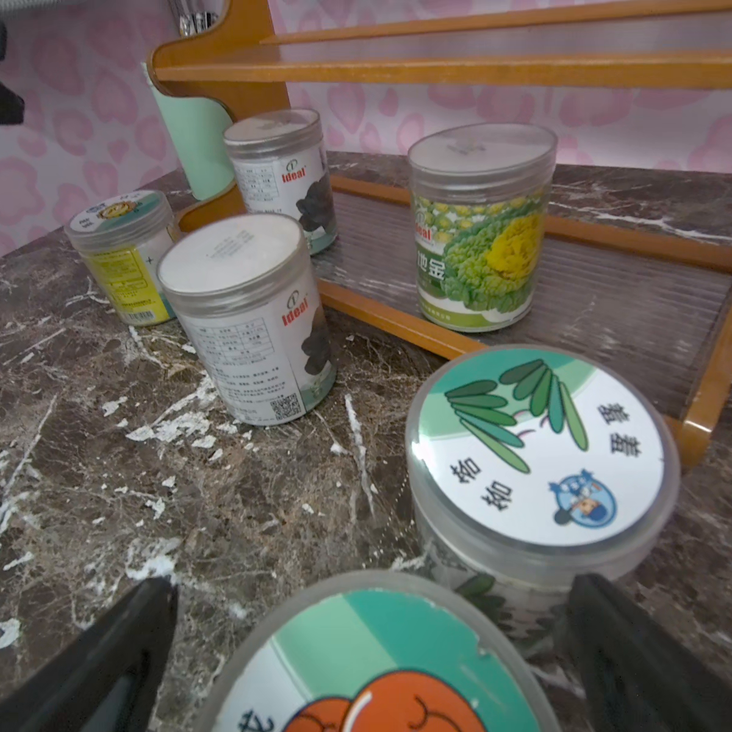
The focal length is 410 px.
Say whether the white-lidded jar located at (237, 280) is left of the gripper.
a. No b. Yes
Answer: b
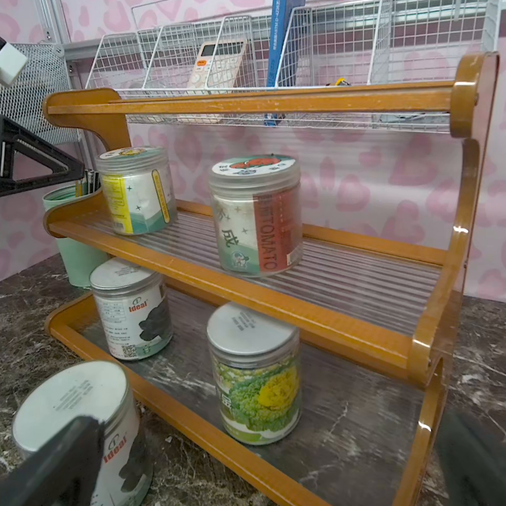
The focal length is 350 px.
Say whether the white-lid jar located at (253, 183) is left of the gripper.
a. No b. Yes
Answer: b
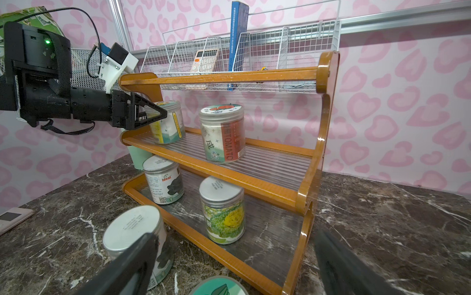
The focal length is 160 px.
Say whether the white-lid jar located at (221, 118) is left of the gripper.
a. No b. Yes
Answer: b
